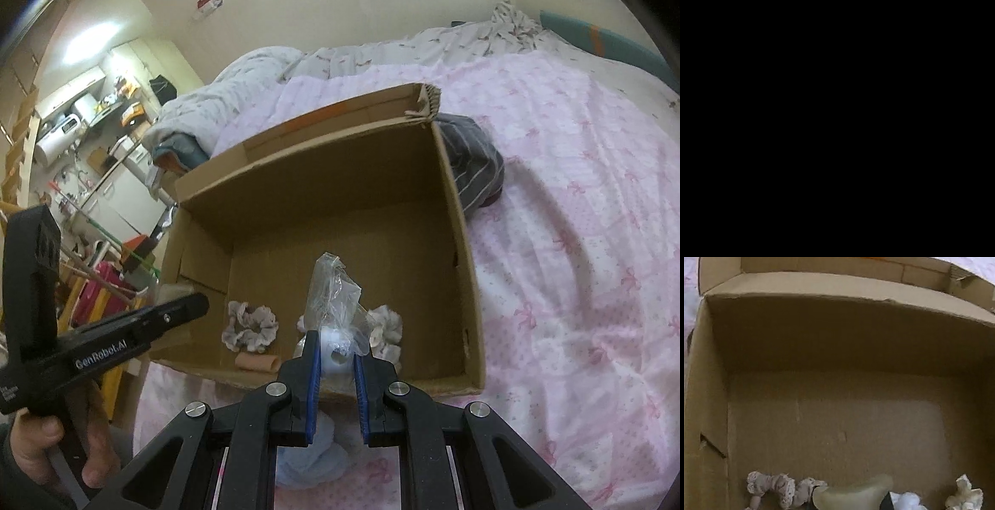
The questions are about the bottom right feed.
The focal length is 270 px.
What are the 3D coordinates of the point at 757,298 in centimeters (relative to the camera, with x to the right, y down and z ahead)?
(-5.2, -5.6, 16.2)

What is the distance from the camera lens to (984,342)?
0.228 metres

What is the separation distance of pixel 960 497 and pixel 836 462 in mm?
117

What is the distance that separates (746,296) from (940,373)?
217 mm

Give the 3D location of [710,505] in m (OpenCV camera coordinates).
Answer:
(-0.083, 0.074, 0.143)

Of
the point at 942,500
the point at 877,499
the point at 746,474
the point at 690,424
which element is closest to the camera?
the point at 877,499

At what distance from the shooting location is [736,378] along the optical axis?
0.789 ft

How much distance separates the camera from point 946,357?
252 mm

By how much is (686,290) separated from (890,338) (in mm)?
308

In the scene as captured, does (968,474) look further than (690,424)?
Yes

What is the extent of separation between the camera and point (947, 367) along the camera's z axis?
0.273m

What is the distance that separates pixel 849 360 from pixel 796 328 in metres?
0.069

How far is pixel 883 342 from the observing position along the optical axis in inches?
8.79

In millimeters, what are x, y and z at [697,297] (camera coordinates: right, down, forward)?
(-206, -132, 340)

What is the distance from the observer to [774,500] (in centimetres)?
20.0

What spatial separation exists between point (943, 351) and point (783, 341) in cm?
14.6

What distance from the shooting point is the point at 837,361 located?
248mm

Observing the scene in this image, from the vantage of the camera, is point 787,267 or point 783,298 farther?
point 787,267

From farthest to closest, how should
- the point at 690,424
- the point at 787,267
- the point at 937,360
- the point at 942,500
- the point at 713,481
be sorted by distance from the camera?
1. the point at 787,267
2. the point at 937,360
3. the point at 942,500
4. the point at 713,481
5. the point at 690,424

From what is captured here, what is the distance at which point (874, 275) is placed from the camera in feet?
1.133

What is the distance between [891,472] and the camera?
23.3 centimetres

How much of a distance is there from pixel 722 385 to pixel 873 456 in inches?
5.79

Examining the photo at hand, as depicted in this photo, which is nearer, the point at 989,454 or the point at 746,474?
the point at 746,474
